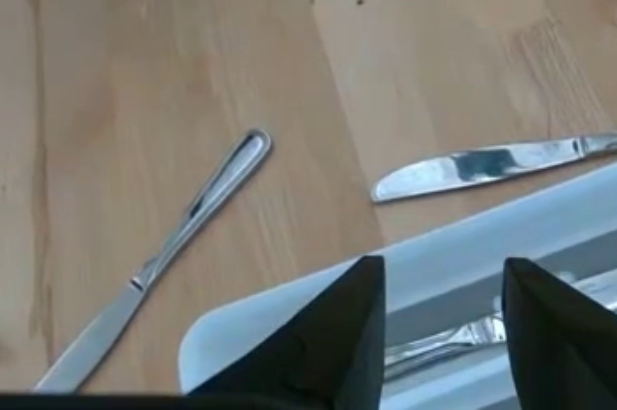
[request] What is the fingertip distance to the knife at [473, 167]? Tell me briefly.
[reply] The fingertips are 8.3 in from the knife at [473, 167].
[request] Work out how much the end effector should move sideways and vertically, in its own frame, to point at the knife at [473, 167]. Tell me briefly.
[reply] Shift 1.4 in right and 1.9 in down.
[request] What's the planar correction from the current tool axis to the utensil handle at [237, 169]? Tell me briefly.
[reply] Shift 3.9 in left and 2.2 in down.
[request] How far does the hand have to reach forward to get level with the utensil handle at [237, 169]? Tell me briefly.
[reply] The utensil handle at [237, 169]: 8.7 in.
